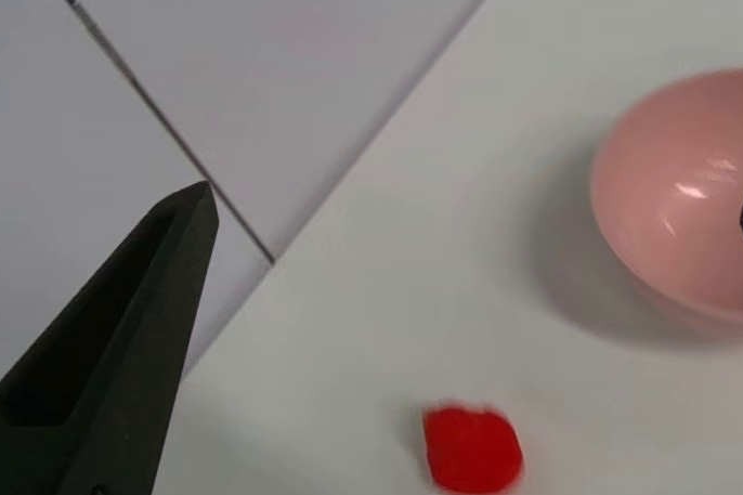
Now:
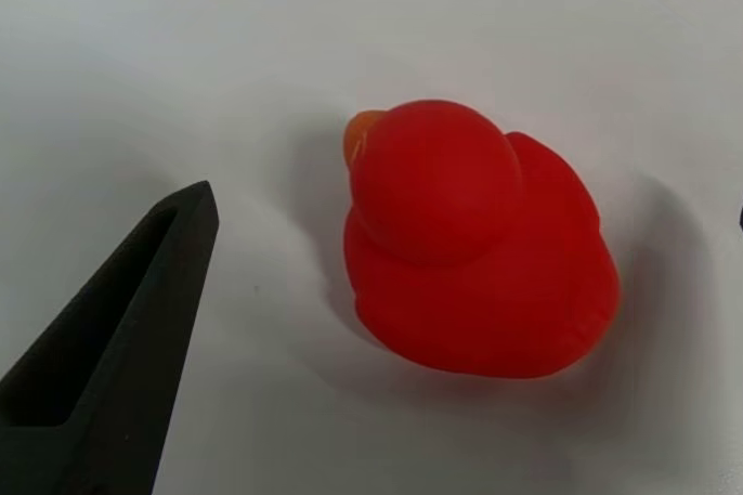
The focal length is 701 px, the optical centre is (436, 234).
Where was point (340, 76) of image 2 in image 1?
[421, 386]
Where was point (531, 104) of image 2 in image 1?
[495, 390]
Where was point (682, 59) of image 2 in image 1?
[554, 364]
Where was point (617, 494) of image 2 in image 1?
out of view
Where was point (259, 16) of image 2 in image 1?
[389, 364]
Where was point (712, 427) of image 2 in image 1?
out of view
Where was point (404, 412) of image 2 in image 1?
out of view
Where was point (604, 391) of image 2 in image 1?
out of view
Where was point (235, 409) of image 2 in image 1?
out of view
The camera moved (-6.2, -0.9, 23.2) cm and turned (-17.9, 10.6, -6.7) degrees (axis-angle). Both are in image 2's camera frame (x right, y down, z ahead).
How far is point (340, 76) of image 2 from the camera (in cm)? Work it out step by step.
In image 1: (421, 386)
Lens distortion: small
With the camera's turn undone = (421, 386) rotated by (17.9, -10.6, 6.7) degrees = (285, 155)
Parallax in y = 155 − 76 = 79 px
Pixels from centre = 155 − 234 = -79 px
Depth = (focal length × move down − pixels from centre × move ahead) / parallax = (701 × (-0.9) − (-79) × 23.2) / 79 = (-630.9 − (-1832.8)) / 79 = 1201.9 / 79 = 15.2 cm
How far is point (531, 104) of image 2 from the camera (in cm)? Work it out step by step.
In image 1: (495, 390)
Lens distortion: small
With the camera's turn undone = (495, 390) rotated by (17.9, -10.6, 6.7) degrees = (359, 166)
Parallax in x = 359 − 531 = -172 px
Pixels from centre = 359 − 436 = -77 px
Depth = (focal length × move right − pixels from centre × move ahead) / parallax = (701 × (-6.2) − (-77) × 23.2) / (-172) = (-4346.2 − (-1786.4)) / (-172) = -2559.8 / (-172) = 14.9 cm
